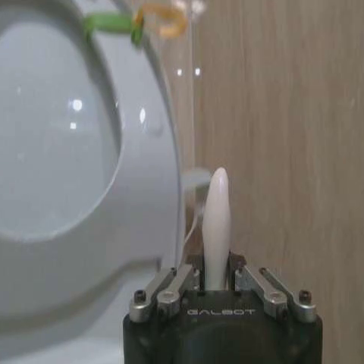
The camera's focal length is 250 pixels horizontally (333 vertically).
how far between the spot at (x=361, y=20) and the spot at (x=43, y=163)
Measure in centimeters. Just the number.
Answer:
58.9
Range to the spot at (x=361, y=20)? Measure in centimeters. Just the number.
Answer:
44.1
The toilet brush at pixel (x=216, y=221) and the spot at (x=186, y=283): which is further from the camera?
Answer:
toilet brush at pixel (x=216, y=221)
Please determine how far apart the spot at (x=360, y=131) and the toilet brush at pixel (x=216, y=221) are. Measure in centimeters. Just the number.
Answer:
41.4
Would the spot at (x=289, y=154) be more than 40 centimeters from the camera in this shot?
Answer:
Yes
